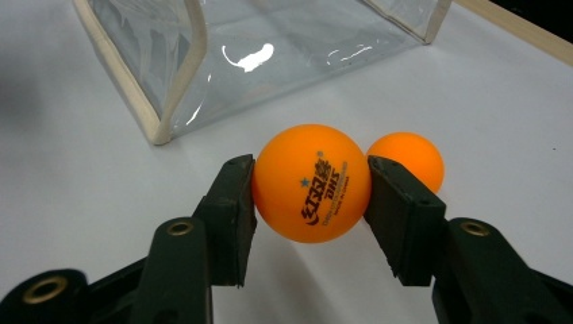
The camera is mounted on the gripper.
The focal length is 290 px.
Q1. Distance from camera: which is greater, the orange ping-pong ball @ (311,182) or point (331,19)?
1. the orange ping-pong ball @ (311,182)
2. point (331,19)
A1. 2.

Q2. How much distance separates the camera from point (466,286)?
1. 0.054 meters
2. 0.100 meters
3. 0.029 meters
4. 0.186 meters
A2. 1.

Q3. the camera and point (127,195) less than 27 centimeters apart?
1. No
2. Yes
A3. 2.

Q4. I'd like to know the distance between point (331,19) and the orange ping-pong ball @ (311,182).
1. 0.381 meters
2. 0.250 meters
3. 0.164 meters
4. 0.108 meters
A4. 2.

